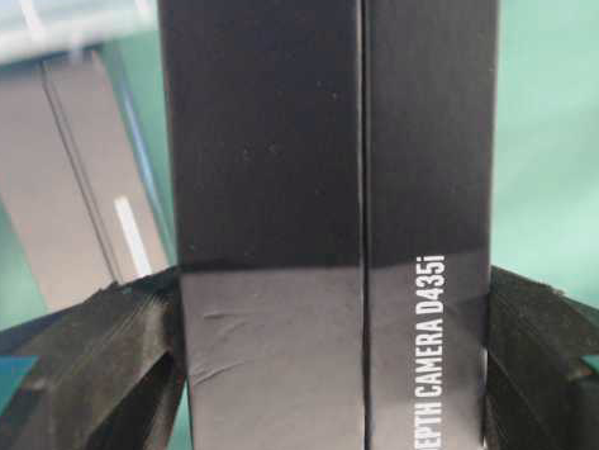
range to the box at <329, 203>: 5 in
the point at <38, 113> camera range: 12 in
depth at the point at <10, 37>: 9 in
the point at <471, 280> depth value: 5 in
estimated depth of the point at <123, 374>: 5 in
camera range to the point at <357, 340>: 6 in
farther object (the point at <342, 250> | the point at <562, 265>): the point at <562, 265>
